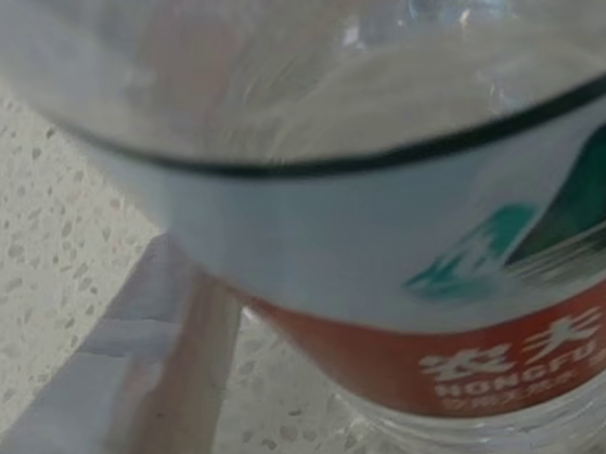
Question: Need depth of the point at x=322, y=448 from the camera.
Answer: ~6.3 inches

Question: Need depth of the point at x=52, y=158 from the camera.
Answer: ~9.2 inches

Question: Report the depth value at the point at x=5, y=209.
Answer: ~9.1 inches

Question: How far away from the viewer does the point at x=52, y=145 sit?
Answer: ~9.3 inches

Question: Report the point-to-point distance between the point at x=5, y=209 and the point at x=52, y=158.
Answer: ~0.8 inches

